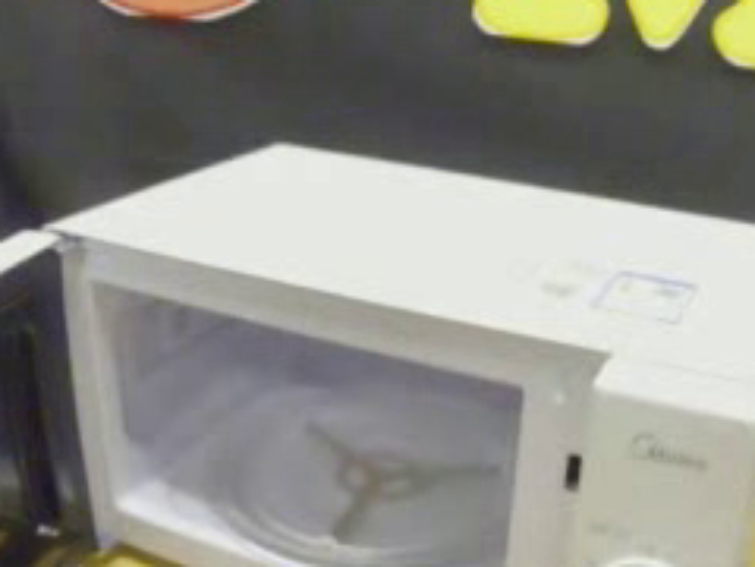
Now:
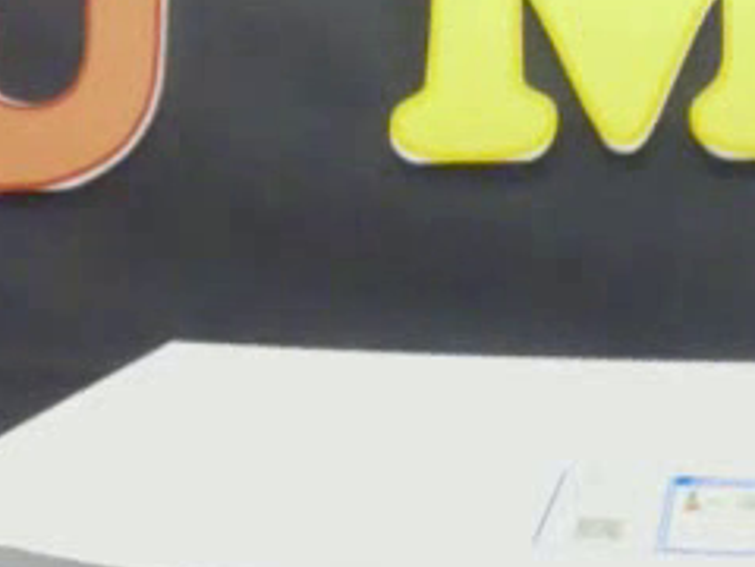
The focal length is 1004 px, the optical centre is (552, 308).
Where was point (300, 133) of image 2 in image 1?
[402, 0]
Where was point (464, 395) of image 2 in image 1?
[487, 209]
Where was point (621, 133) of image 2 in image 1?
[656, 34]
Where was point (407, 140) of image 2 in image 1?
[486, 15]
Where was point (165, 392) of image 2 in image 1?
[263, 175]
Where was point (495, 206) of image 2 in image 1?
[548, 77]
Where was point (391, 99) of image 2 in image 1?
out of view
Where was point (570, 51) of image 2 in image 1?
out of view
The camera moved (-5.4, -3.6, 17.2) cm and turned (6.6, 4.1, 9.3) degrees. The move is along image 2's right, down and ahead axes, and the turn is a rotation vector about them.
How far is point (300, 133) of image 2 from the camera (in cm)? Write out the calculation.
Match in image 1: (402, 0)
Lens distortion: too large to triangulate
Estimated depth ≈ 71.3 cm
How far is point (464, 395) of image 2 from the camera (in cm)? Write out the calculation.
Match in image 1: (487, 209)
Lens distortion: too large to triangulate
Estimated depth ≈ 51.1 cm
